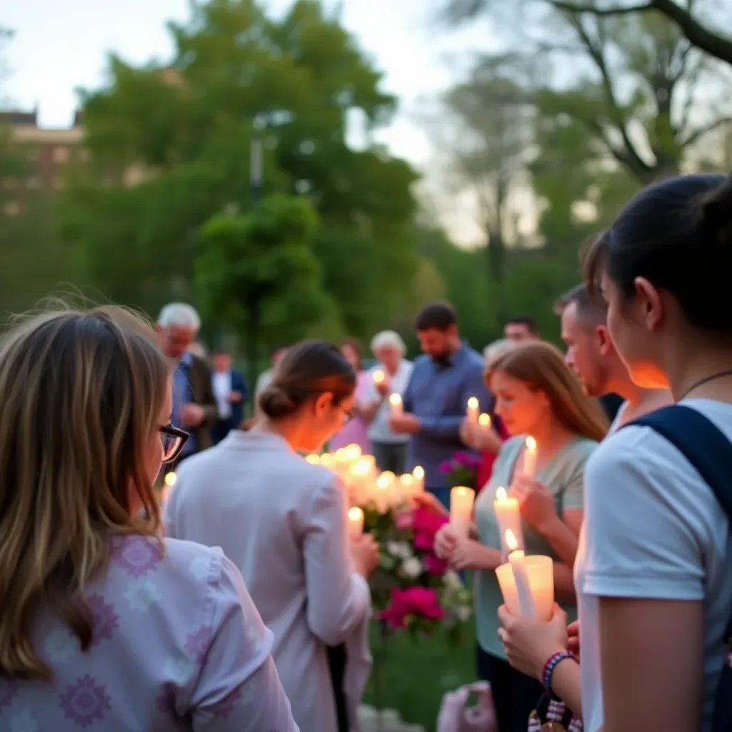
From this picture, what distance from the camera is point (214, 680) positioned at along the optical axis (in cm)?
142

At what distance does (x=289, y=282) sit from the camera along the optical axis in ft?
56.7

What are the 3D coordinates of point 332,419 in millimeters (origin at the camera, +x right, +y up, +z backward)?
(-115, -184, -3299)

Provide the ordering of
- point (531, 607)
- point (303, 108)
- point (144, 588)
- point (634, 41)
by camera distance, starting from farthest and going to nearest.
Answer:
point (303, 108) → point (634, 41) → point (531, 607) → point (144, 588)

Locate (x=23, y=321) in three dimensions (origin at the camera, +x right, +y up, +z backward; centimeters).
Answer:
(-59, 8, -163)

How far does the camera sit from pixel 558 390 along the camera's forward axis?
339 cm

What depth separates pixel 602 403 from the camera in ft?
17.4

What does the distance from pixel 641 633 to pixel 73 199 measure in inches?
1238

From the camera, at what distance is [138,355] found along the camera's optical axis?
1.53 meters

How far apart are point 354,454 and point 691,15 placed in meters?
10.7

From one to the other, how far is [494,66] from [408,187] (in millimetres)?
11657

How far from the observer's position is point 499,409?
3469 millimetres

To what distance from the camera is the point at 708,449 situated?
1.29 metres

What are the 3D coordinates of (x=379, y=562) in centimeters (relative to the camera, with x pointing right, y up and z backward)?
(6, -81, -394)

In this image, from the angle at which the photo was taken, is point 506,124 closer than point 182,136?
Yes

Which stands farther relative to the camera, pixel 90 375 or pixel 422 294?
pixel 422 294

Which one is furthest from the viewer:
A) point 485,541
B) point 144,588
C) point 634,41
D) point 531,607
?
point 634,41

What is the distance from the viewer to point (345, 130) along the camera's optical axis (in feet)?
101

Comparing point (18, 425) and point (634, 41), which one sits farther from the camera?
point (634, 41)

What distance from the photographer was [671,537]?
4.19 ft

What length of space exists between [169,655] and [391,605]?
8.67ft

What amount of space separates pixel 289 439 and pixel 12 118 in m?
26.0

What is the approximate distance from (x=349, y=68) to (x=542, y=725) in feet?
101
